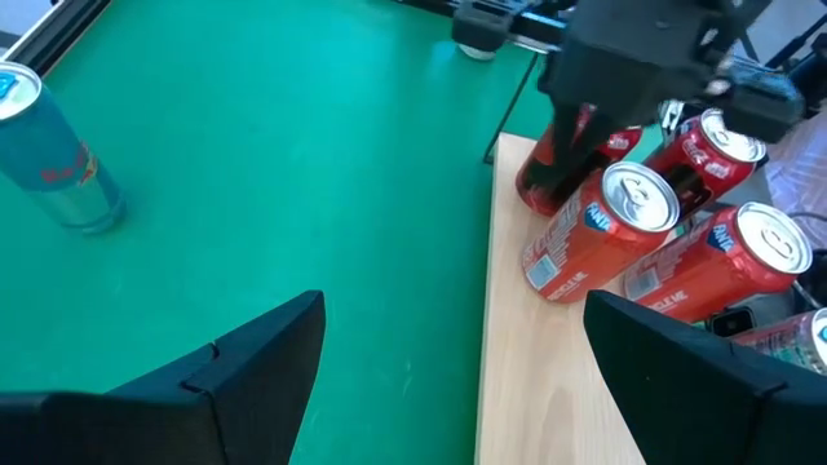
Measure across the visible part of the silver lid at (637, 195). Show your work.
Physical span ≈ 5.5 cm
Edges: (609, 167), (670, 228)
Span in the image = √((670 − 609)² + (228 − 167)²) = 86 px
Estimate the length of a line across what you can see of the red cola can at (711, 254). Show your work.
Physical span ≈ 6.0 cm
Edges: (700, 223), (729, 303)
Span in the image = √((729 − 700)² + (303 − 223)²) = 85 px
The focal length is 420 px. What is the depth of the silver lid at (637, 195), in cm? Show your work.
Distance = focal length × physical span / span in the image = 420 × 5.5 / 86 = 26.9 cm
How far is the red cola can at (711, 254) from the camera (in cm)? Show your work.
Distance = focal length × physical span / span in the image = 420 × 6.0 / 85 = 29.6 cm
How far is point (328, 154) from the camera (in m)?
0.444
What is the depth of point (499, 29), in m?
0.235
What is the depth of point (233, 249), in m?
0.372
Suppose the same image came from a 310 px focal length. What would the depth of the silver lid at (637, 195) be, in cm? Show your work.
Distance = focal length × physical span / span in the image = 310 × 5.5 / 86 = 19.8 cm
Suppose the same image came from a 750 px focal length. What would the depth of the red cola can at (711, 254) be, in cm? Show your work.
Distance = focal length × physical span / span in the image = 750 × 6.0 / 85 = 52.9 cm
